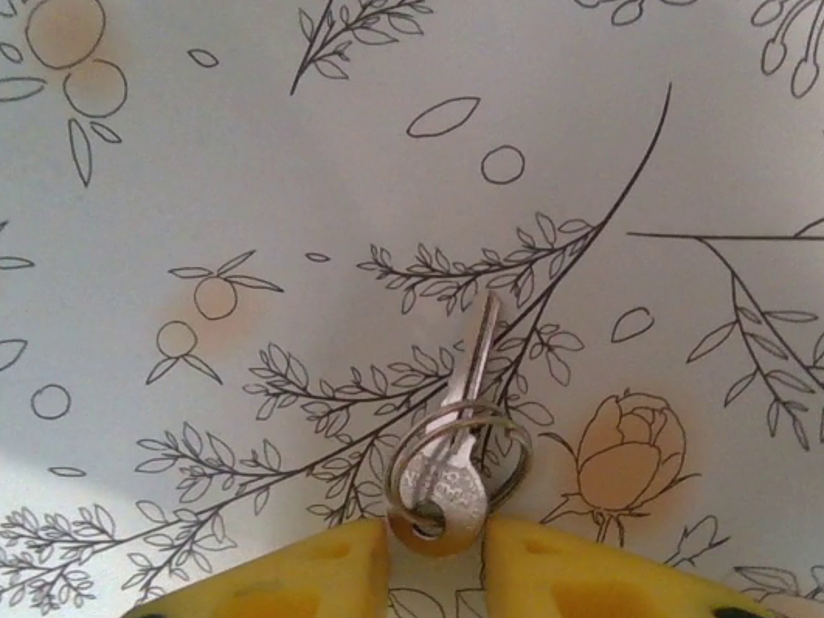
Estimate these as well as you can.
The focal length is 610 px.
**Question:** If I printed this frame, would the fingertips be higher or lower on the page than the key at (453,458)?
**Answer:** lower

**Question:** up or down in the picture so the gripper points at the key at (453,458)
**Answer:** up

